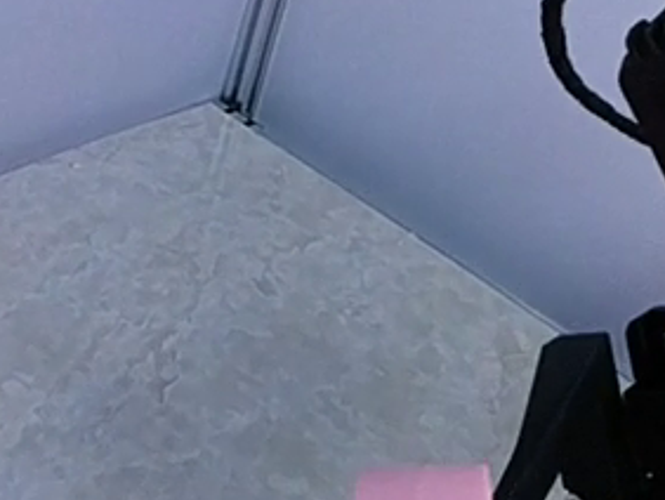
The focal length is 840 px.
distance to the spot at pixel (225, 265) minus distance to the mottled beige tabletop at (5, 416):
177 millimetres
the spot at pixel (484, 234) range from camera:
813 millimetres
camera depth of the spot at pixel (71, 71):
711 millimetres
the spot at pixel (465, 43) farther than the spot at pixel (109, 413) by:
252 millimetres
